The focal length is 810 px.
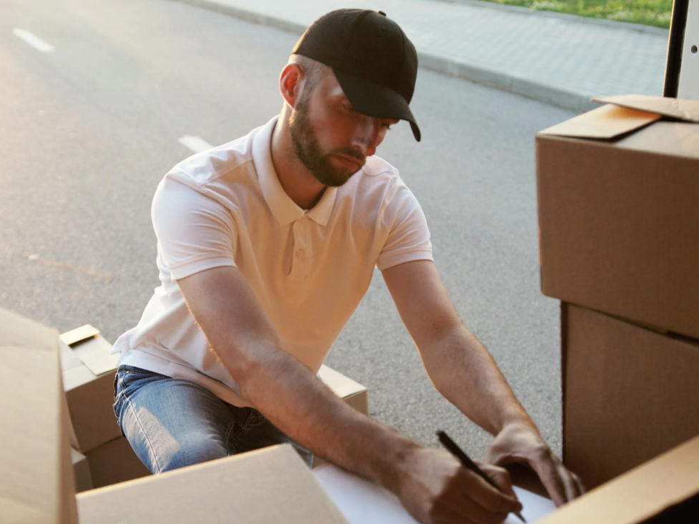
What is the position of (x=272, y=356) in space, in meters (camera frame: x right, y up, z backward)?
(-0.15, -0.18, -1.54)

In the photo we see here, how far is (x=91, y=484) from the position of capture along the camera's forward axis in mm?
2210

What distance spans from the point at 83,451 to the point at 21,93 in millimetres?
5683

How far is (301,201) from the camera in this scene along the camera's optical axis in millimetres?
1945

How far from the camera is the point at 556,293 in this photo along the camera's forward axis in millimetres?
1298

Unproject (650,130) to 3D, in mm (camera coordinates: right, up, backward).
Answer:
(440, 193, -1183)

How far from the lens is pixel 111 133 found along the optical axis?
19.9ft

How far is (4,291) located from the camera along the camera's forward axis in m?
3.97

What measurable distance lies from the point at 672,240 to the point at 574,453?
0.48 m

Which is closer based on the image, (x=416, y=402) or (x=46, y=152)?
(x=416, y=402)

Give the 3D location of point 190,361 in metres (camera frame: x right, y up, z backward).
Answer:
(-0.37, -0.23, -1.90)

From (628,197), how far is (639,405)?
355mm

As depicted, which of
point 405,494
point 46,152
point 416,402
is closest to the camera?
point 405,494

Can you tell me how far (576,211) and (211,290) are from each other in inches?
30.8

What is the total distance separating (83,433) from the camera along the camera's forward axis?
2.19 meters

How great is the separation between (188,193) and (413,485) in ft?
2.93

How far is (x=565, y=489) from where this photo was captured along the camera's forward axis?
124cm

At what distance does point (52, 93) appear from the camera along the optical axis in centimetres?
707

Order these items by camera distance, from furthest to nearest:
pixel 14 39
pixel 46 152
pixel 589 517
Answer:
pixel 14 39 > pixel 46 152 > pixel 589 517

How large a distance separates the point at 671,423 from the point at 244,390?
2.54 ft

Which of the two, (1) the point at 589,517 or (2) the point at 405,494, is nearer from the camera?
(1) the point at 589,517

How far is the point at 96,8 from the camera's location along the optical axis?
34.9 ft

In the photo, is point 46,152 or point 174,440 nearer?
point 174,440
